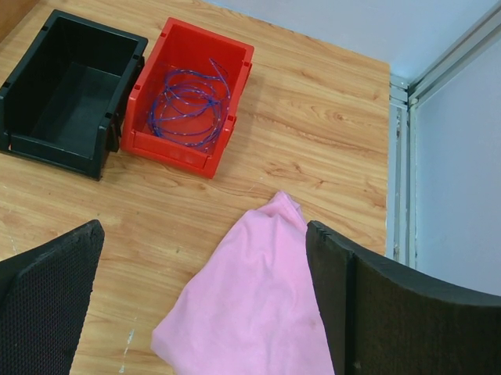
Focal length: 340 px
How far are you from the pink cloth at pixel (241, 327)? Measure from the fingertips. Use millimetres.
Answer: 244 mm.
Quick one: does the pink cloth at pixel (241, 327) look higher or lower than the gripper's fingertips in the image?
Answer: Lower.
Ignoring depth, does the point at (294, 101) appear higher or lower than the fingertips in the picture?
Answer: Higher.
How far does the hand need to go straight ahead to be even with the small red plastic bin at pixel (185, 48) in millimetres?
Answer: 366 mm.
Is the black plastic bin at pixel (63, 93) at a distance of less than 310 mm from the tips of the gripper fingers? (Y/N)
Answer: N.
